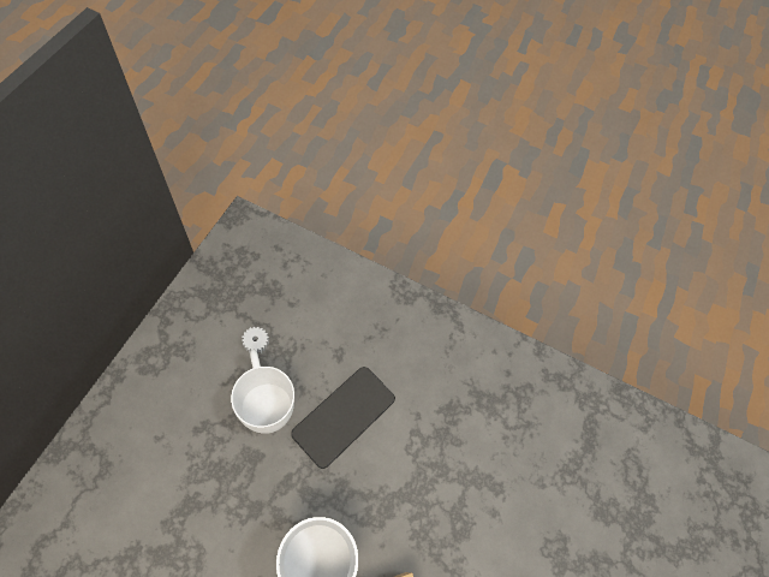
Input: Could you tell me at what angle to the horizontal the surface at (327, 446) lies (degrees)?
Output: 0
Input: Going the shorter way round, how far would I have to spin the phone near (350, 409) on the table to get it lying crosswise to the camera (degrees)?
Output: 45
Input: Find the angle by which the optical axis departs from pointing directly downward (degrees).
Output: 26
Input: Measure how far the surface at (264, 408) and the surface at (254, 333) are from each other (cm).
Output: 11
